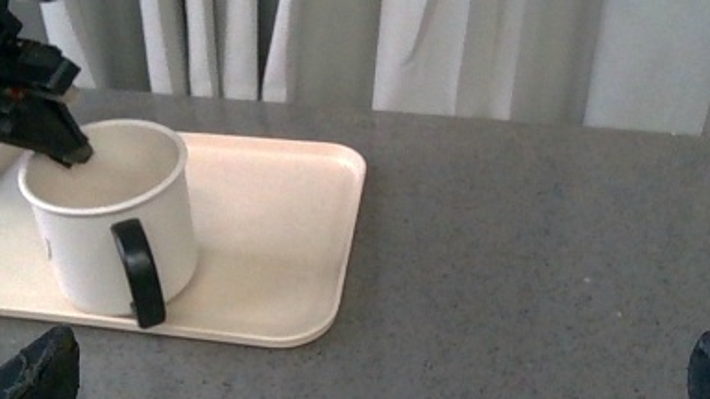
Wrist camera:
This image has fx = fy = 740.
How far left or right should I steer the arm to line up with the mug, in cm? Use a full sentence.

For the fingers to line up with the mug, the hand should shift 12.5 centimetres left.

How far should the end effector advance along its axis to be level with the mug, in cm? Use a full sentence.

Only counting the approach direction, the mug is forward of the fingertip plane by 26.4 centimetres.

